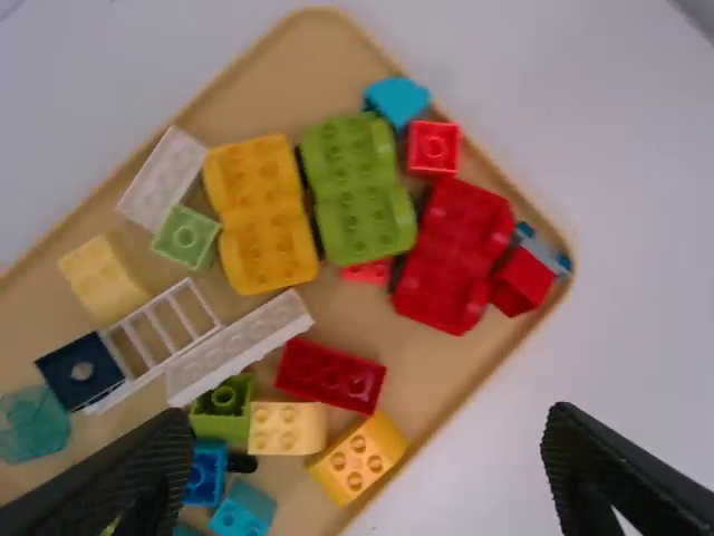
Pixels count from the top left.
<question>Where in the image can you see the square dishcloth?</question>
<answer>No square dishcloth visible</answer>
<question>camera to the point at (77, 453) longer than camera to the point at (54, 377)?</question>
<answer>Yes</answer>
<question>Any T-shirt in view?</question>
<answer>No</answer>
<question>Could you estimate how far the point at (353, 102) is from the camera?</question>
<answer>About 30.3 cm</answer>
